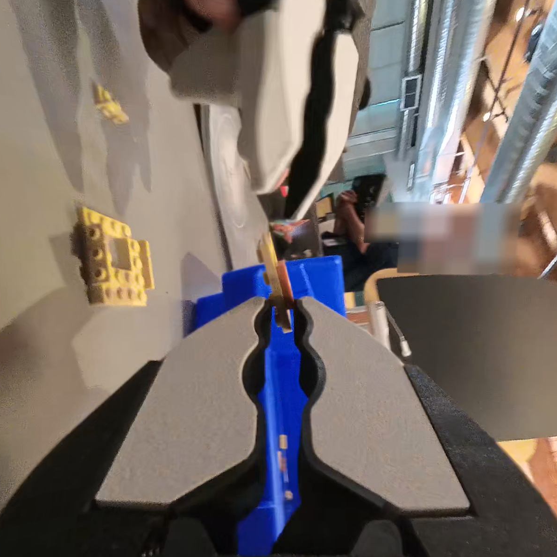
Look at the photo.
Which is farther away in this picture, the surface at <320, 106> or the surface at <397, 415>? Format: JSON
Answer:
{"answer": "surface at <320, 106>"}
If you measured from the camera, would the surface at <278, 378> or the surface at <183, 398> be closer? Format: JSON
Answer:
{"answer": "surface at <183, 398>"}
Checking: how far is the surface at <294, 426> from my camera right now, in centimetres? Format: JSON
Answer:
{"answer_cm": 46.4}
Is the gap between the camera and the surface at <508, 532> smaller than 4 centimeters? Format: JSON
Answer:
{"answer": false}
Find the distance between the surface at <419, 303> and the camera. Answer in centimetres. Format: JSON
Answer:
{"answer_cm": 64.3}
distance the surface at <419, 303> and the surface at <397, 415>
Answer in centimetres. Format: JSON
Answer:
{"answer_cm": 60.5}
